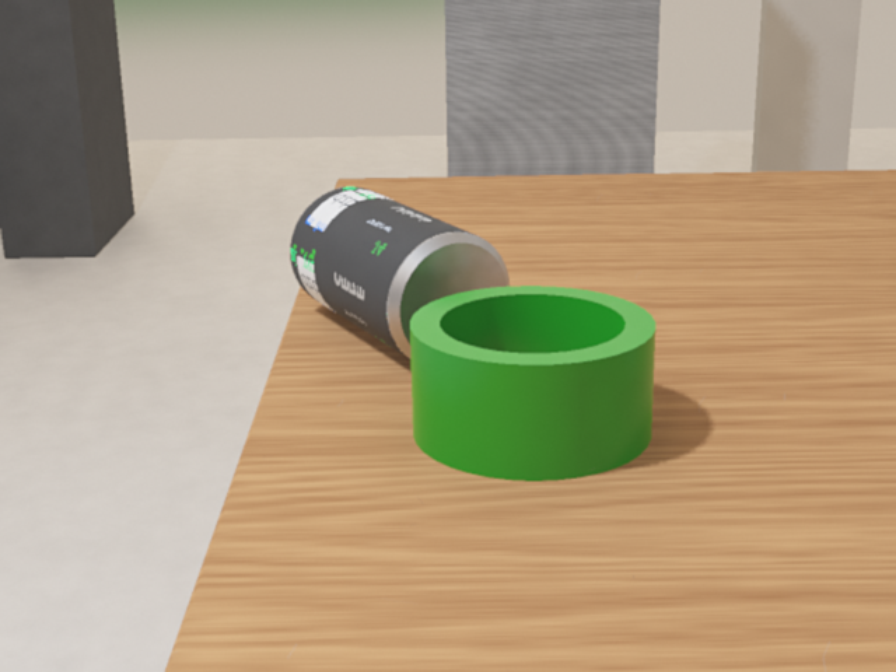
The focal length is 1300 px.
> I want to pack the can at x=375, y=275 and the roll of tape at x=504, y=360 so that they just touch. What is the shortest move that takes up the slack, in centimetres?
2.8 centimetres
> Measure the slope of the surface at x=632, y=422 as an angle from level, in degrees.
90°
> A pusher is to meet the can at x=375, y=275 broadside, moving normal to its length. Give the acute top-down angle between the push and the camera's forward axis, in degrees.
60°
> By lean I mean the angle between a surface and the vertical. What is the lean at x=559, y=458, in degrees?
0°
